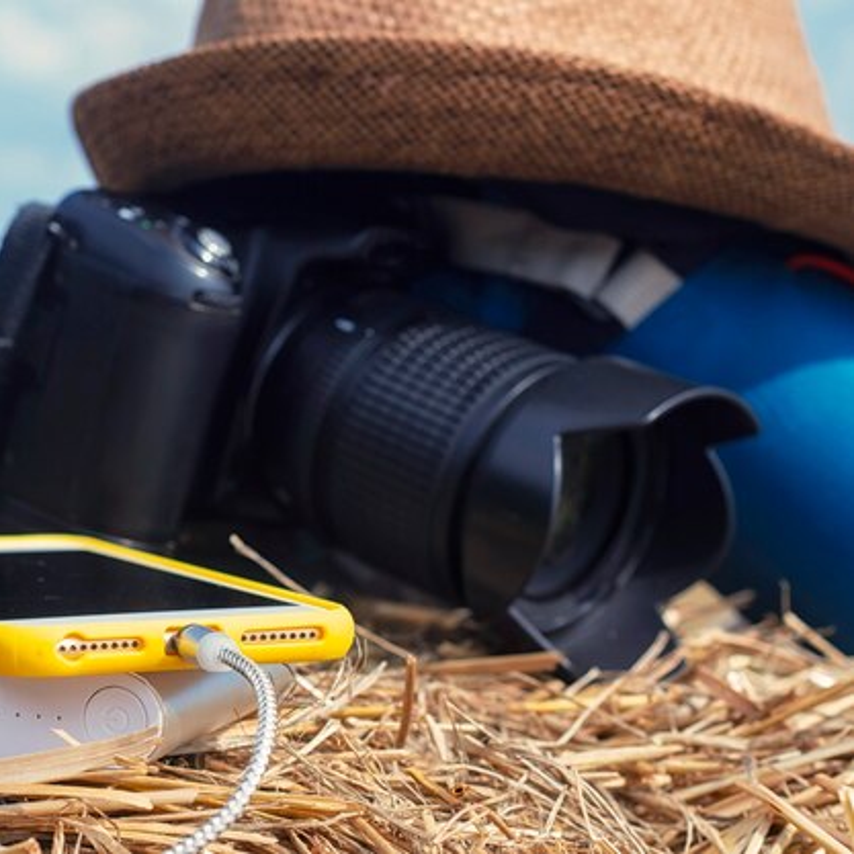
What's the grasp width for the zoom lens seen at (496, 467)? Report lengths in mm. A rough figure will do. Leave out the unit.
65
which one is more distant the dslr camera or the smartphone
dslr camera
what's the real distance the power bank seen at (35, 705) to the zoom lens seen at (496, 467)
Report lengths in mm. A rough figure will do. Leave out the unit.
166
